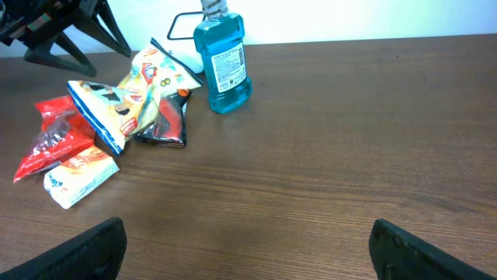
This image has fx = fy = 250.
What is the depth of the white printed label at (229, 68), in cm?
38.2
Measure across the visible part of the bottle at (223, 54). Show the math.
True span ~ 6.2 cm
Edge pixels: (201, 58), (243, 52)
Apparent span = sqrt((243 - 201)**2 + (58 - 52)**2) = 42 px
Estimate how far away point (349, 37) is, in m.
0.553
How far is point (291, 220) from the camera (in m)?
0.254
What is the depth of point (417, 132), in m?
0.323
